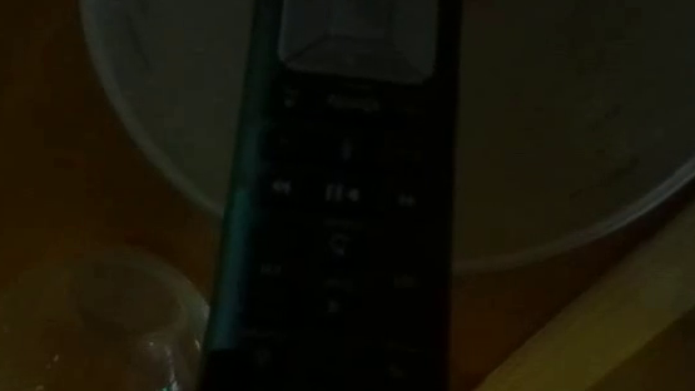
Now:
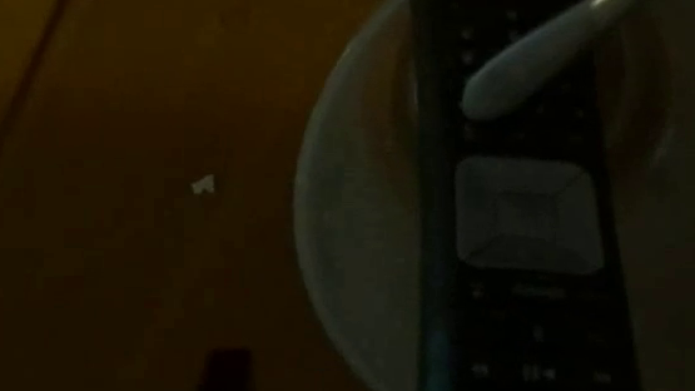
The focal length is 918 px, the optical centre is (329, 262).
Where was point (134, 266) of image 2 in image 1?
out of view
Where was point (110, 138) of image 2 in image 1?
out of view
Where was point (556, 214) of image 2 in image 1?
[392, 12]
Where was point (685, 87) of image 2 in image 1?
out of view
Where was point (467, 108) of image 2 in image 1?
out of view
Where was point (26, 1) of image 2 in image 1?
out of view
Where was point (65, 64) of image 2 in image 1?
out of view
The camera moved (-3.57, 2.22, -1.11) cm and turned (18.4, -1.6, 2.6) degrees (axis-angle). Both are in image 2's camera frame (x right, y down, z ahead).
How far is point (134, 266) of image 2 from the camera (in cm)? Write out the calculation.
Match in image 1: out of view, so can't triangulate
Depth ≈ 33.1 cm
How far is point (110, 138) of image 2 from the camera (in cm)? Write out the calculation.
Match in image 1: out of view, so can't triangulate
Depth ≈ 31.3 cm
